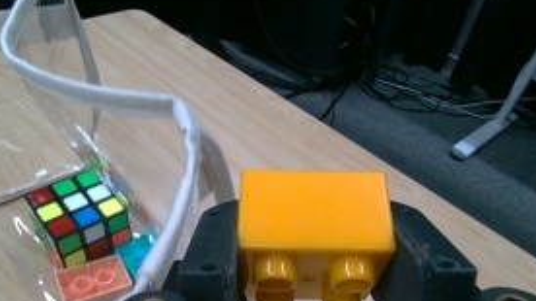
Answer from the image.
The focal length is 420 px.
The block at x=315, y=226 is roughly 1 inch across.
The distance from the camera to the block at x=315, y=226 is 3 inches.
